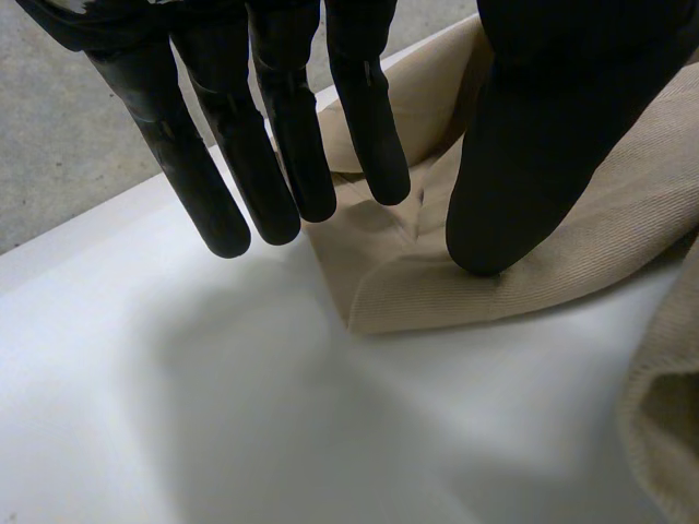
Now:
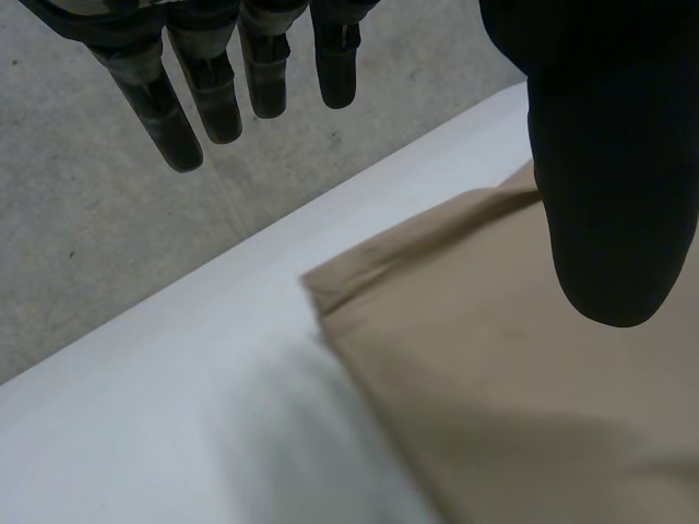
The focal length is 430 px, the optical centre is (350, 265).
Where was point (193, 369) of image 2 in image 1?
[179, 270]
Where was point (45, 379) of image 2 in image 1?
out of view
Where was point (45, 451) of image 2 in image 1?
out of view
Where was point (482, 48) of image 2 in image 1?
out of view
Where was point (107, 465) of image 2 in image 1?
[23, 431]
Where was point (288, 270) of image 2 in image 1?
hidden
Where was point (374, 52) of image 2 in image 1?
out of view
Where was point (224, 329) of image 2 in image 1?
hidden
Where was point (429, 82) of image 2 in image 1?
out of view
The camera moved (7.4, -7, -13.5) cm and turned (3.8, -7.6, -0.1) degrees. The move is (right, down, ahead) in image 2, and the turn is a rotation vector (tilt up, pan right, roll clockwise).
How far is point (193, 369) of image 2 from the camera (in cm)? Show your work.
In image 1: (179, 270)
Lens distortion: small
With the camera's turn undone = (179, 270) rotated by (-3.8, 7.6, 0.1) degrees = (242, 298)
Shift in y = 298 − 369 = -71 px
Pixels from centre = 298 − 265 = 33 px
Depth = (focal length × move down − pixels from centre × move ahead) / shift = (430 × (-7) − 33 × (-13.5)) / (-71) = (-3010 − (-445.5)) / (-71) = -2564.5 / (-71) = 36.1 cm
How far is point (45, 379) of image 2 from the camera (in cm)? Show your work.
In image 1: out of view, so can't triangulate
Estimated depth ≈ 48.2 cm
